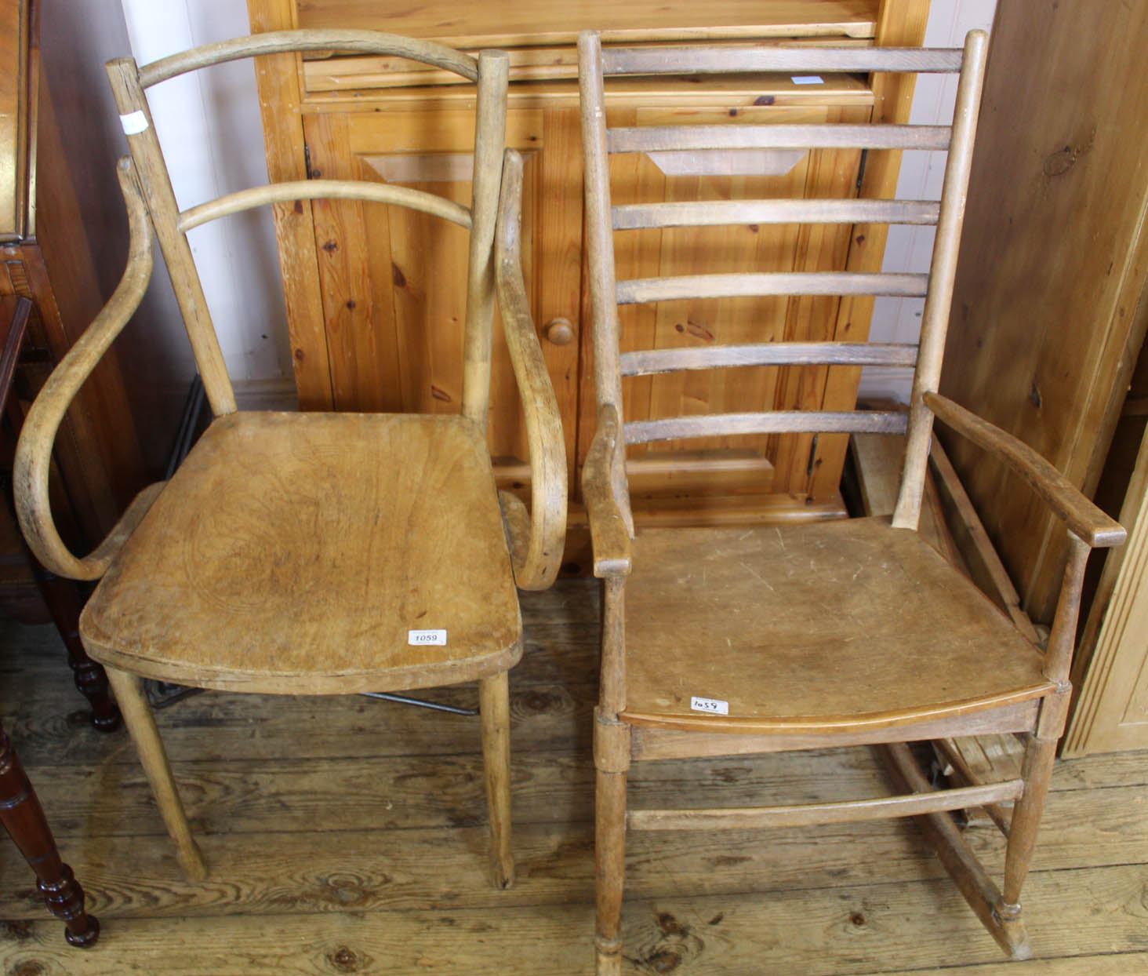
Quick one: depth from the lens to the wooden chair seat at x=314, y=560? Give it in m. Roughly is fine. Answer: 1.39m
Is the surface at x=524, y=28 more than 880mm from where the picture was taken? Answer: yes
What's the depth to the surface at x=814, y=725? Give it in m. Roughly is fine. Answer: 1.29m
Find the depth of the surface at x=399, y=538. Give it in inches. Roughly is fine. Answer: 56in
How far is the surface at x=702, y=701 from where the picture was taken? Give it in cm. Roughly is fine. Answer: 132cm
